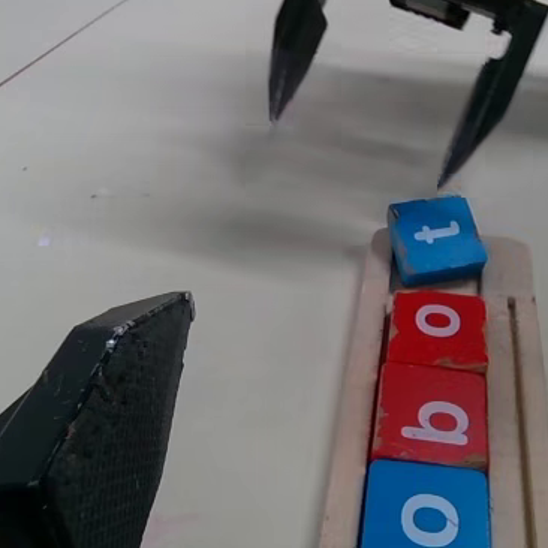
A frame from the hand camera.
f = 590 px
- The gripper's maximum opening is 4 cm. Is the red block at pixel x=433, y=408 narrow enough to go between the fingers? Answer in JSON.
- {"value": true}
- On screen, must the blue tile at pixel x=425, y=532 move down or up to reach the red block at pixel x=433, y=408? Answer in JSON.
- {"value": "up"}
- To be centred horizontally in the shot, must the red block at pixel x=433, y=408 move to the right or to the left? Answer in JSON.
- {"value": "left"}
